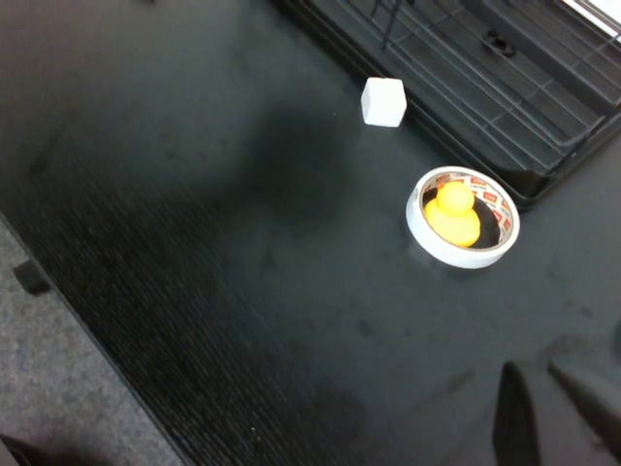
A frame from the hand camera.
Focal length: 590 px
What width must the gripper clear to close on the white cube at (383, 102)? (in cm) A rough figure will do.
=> 4 centimeters.
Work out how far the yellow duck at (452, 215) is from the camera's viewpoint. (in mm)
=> 497 millimeters.
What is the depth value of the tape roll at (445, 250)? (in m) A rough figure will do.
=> 0.50 meters.
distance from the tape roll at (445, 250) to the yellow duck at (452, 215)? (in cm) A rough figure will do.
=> 3 centimeters.
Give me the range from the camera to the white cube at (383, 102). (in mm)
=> 551 millimeters.
